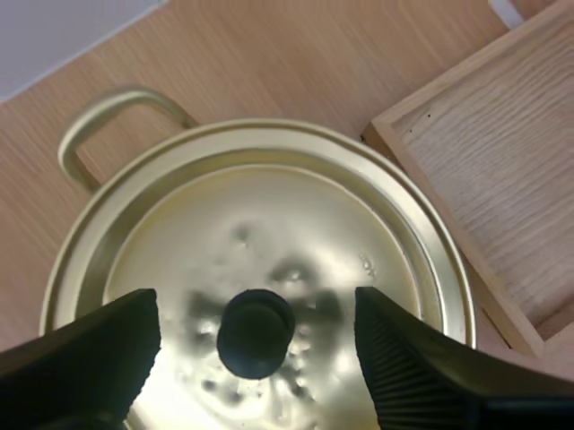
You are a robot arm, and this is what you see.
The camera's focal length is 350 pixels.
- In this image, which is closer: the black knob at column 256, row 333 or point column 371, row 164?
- The black knob at column 256, row 333 is in front.
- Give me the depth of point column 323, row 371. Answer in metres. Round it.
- Depth: 0.14 metres.
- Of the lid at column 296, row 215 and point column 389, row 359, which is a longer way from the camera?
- It's the lid at column 296, row 215.
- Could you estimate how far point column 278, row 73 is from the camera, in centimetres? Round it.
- Looks like 23 centimetres.
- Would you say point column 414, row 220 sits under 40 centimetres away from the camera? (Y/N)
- Y
